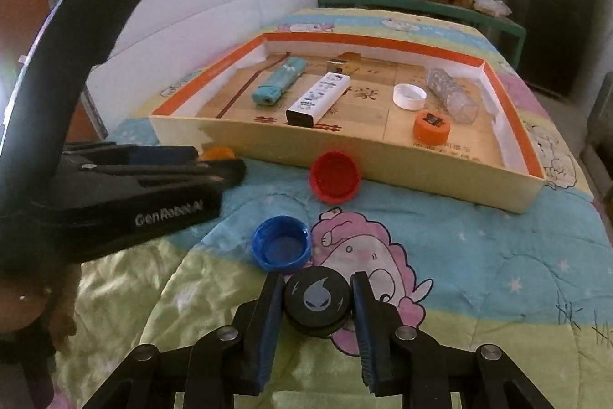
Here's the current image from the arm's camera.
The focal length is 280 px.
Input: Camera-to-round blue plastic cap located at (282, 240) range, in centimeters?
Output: About 14.9 centimeters from the camera.
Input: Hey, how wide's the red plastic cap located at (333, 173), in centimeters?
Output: roughly 3.1 centimeters
